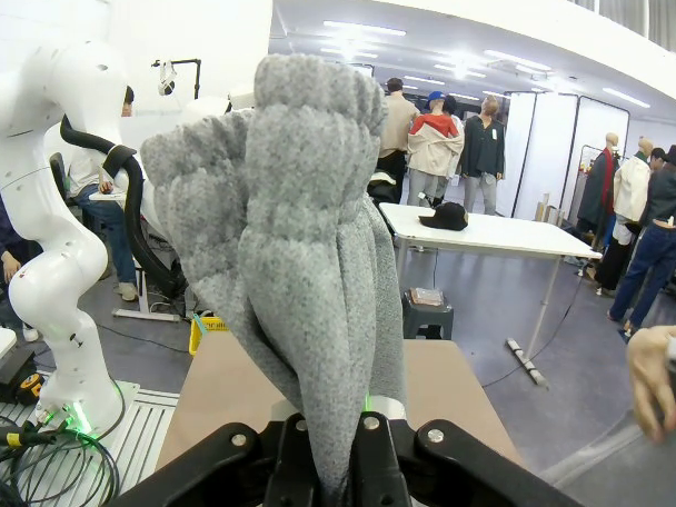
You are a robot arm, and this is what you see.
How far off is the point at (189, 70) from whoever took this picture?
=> The point at (189, 70) sits about 233.9 centimeters away.
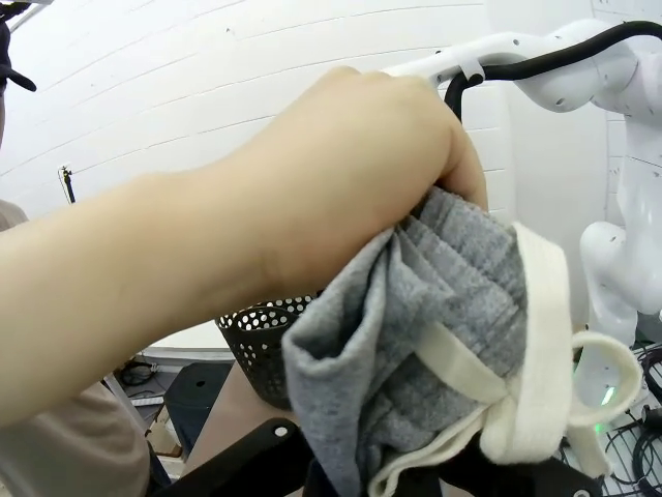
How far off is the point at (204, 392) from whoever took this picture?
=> The point at (204, 392) sits about 119.0 centimeters away.
